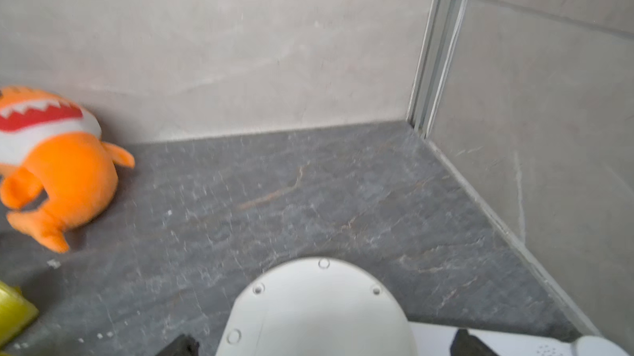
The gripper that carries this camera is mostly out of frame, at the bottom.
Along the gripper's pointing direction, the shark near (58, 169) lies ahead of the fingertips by 19.5 centimetres.
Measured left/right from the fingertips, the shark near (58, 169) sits 28.7 centimetres to the left.
